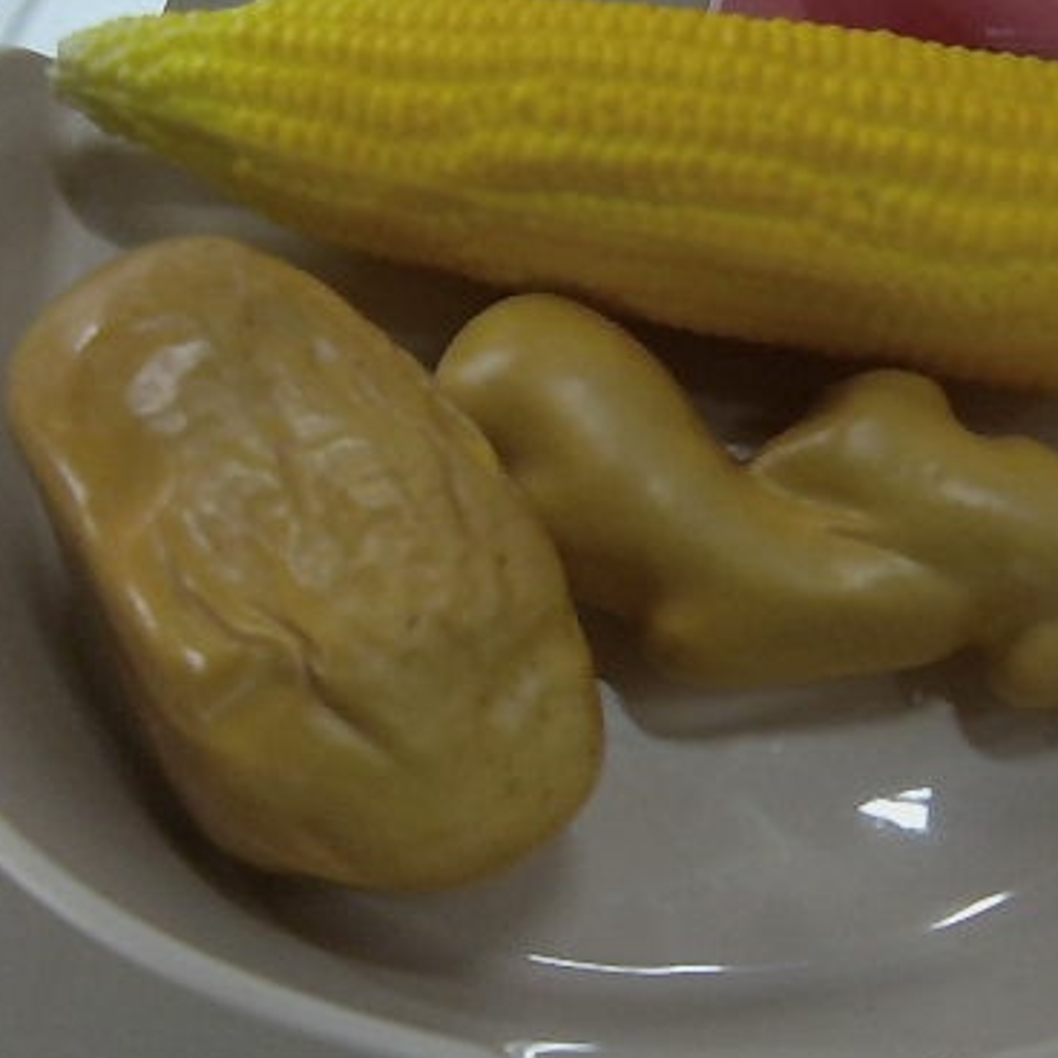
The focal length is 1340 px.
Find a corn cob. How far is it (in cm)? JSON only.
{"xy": [999, 217], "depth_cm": 18.0}
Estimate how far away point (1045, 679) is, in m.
0.177
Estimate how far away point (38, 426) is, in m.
0.153
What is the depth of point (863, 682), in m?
0.191
